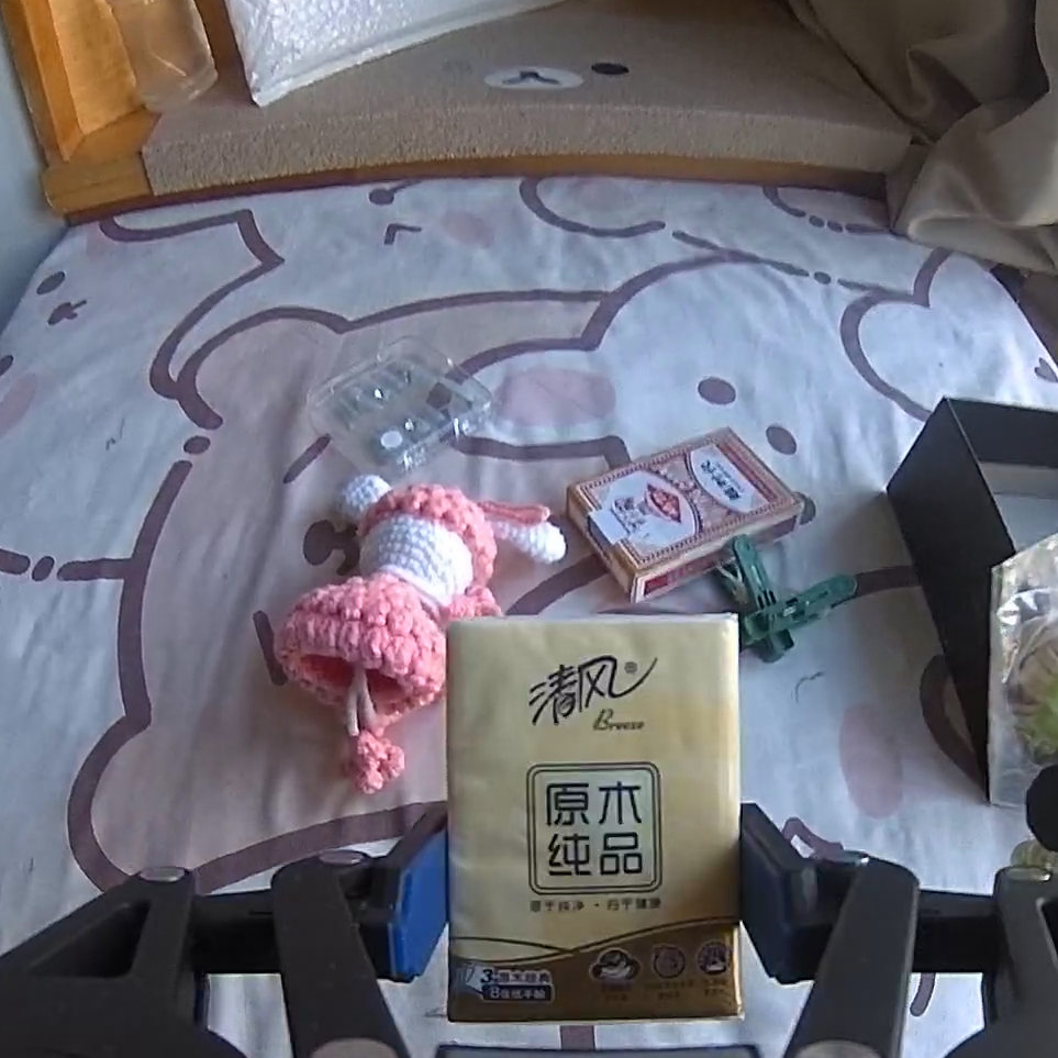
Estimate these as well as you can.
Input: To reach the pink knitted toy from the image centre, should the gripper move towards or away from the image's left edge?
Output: towards
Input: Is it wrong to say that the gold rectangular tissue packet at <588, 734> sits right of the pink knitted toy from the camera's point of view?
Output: no
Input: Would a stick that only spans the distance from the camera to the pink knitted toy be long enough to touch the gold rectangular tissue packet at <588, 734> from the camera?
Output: yes
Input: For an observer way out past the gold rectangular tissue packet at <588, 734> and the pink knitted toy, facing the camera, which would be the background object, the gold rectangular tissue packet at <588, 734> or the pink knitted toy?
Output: the gold rectangular tissue packet
